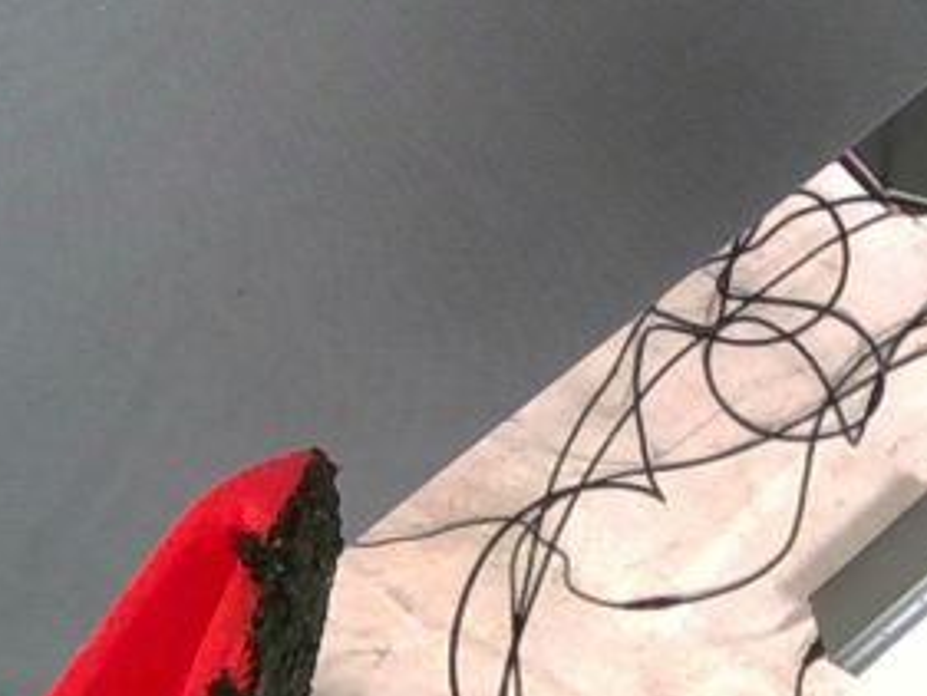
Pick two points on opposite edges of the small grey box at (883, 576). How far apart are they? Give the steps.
Real size ≈ 10.3 cm
Edge pixels: (858, 548), (922, 619)
Size in pixels = sqrt((922 - 858)^2 + (619 - 548)^2) = 96 px
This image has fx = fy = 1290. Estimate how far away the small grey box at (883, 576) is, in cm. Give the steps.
Depth = focal length * real size / size in pixels = 1290 * 10.3 / 96 = 138.4 cm
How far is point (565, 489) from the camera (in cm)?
139.8
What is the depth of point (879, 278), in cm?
131.4
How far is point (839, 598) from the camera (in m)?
1.485
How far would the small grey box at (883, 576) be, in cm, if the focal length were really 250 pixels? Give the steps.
Depth = focal length * real size / size in pixels = 250 * 10.3 / 96 = 26.8 cm
